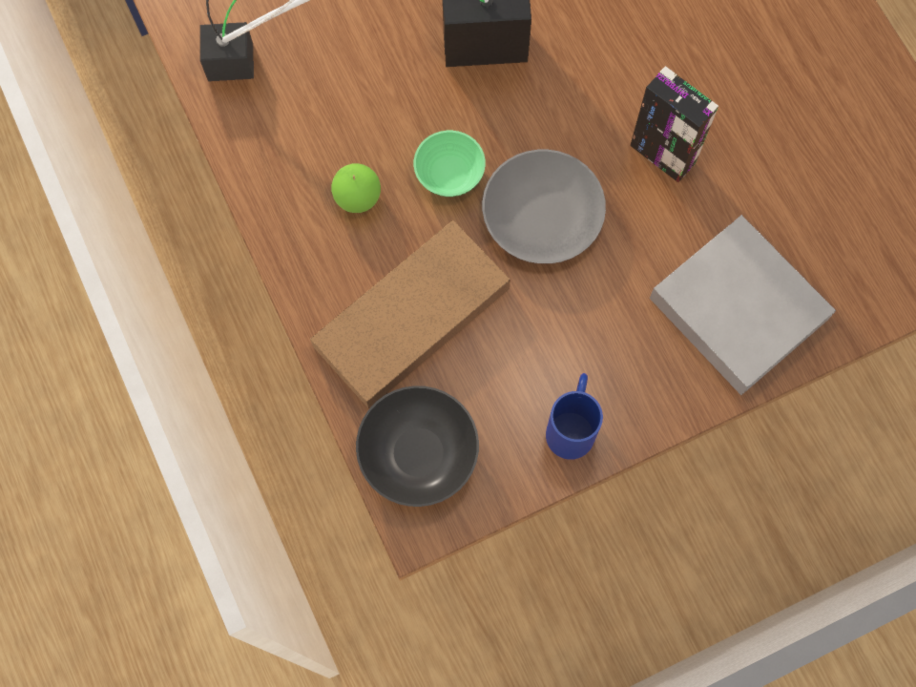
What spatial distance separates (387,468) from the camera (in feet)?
5.668

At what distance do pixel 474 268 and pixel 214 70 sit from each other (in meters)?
0.482

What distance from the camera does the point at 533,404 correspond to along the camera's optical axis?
176.0cm

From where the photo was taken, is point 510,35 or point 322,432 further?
point 322,432

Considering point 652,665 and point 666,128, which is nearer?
point 666,128

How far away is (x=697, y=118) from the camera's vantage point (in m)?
1.685

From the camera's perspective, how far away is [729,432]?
8.466ft

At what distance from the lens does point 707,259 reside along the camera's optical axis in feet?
5.815

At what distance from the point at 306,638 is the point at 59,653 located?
2.098 ft

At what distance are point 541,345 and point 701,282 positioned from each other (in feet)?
0.763

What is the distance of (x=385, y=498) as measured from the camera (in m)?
1.724

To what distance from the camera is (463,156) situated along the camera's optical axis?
1.858 m

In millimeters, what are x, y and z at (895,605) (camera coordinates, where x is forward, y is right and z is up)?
(1111, 373, -223)

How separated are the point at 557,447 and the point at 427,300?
0.266 metres

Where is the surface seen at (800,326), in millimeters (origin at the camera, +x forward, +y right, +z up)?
(1744, 458, 22)

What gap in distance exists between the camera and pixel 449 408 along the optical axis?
173.0cm

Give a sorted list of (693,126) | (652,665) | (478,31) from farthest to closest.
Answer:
1. (652,665)
2. (478,31)
3. (693,126)
